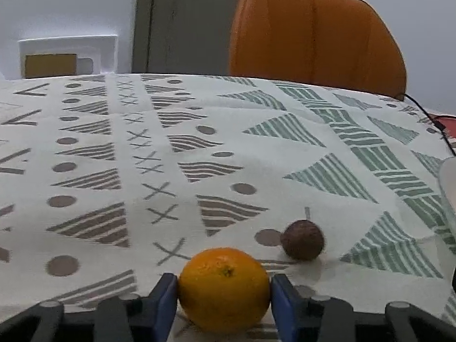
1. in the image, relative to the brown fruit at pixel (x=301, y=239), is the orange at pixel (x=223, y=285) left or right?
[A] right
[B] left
B
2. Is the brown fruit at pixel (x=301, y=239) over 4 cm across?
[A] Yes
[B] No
B
